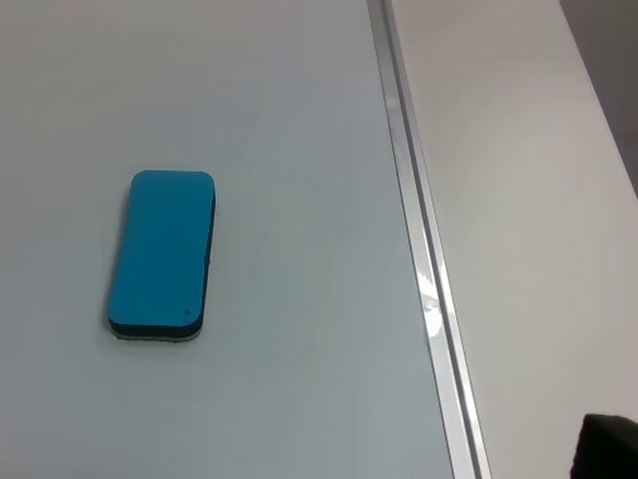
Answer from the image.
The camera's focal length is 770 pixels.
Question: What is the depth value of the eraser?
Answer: approximately 428mm

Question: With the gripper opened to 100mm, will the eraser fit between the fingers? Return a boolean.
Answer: true

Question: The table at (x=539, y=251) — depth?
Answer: approximately 460mm

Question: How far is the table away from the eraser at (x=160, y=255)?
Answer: approximately 224mm

